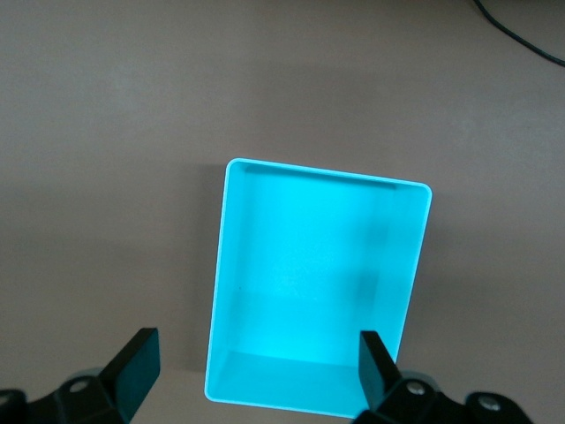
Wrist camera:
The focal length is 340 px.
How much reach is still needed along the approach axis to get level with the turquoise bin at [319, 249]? 331 mm in the pointing direction.
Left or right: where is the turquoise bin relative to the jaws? I'd say right.
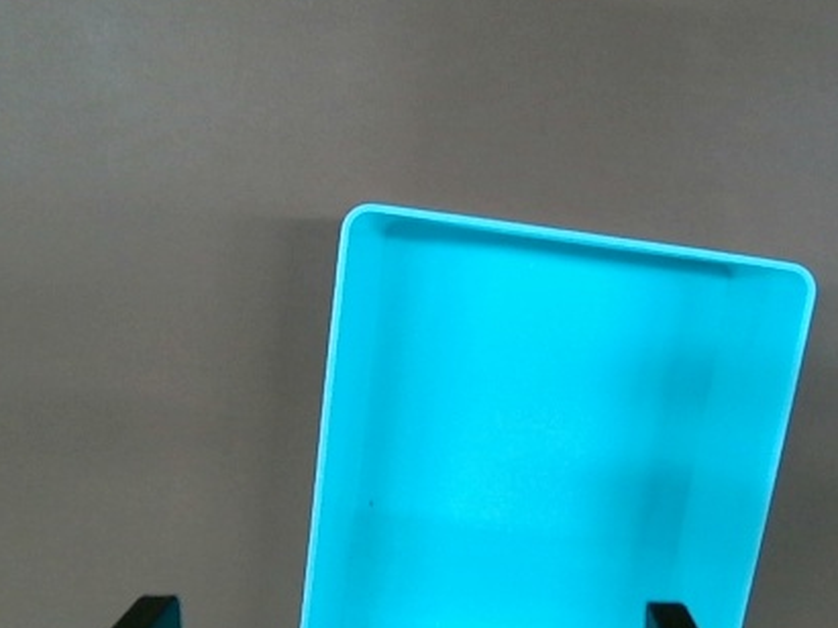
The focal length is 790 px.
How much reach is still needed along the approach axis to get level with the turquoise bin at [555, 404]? 331 mm in the pointing direction.
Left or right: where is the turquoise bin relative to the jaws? I'd say right.
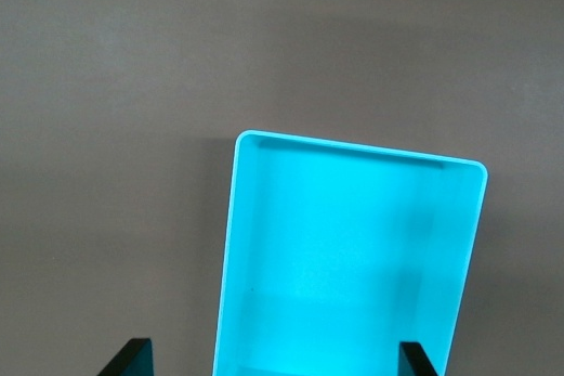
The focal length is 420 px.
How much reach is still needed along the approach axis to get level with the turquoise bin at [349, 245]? 331 mm in the pointing direction.
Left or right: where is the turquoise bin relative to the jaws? I'd say right.
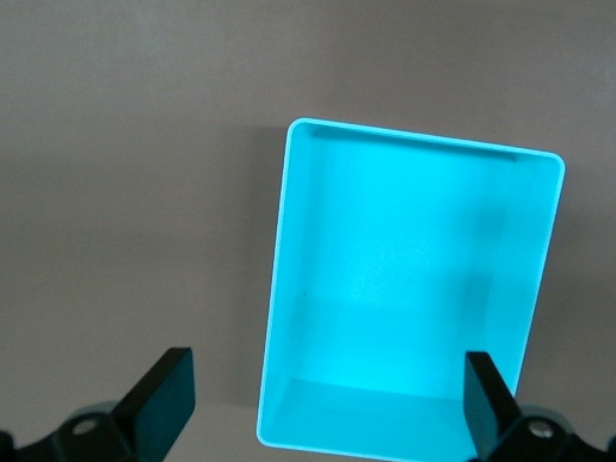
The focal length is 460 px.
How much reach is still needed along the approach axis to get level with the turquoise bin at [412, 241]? 332 mm in the pointing direction.
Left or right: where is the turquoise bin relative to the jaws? I'd say right.
